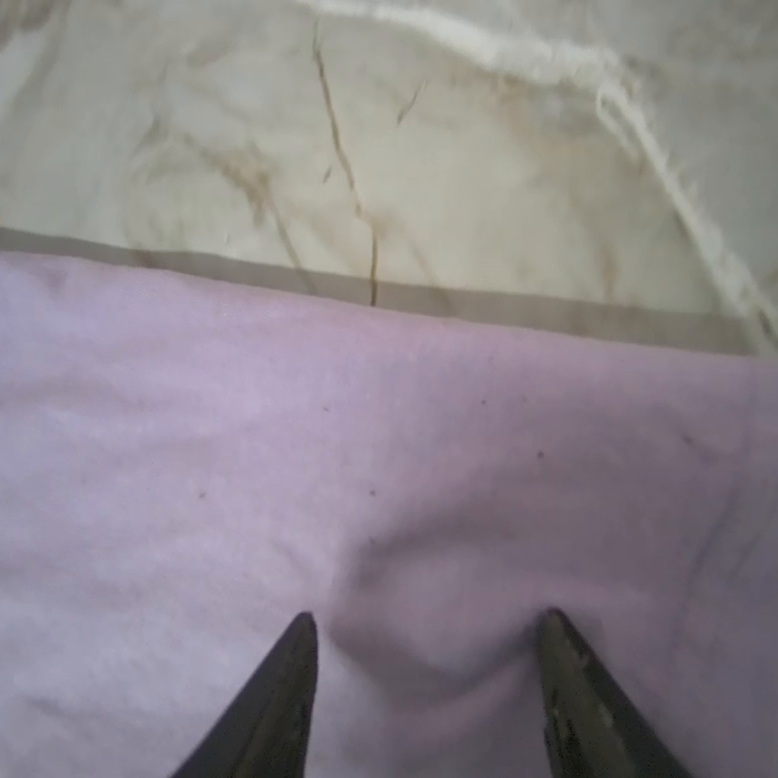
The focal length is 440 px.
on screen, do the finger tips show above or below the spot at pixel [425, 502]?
below

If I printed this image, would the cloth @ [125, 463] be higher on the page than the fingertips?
yes

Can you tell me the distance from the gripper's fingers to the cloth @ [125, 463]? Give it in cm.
9.3 centimeters

